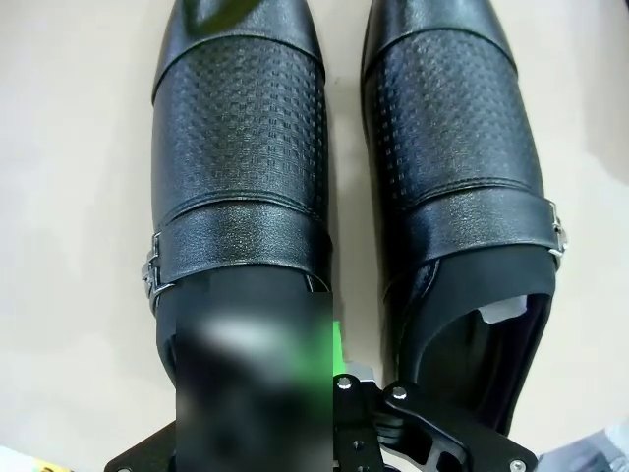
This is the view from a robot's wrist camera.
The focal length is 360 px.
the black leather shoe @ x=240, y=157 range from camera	4.8 inches
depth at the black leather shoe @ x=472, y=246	4.4 inches
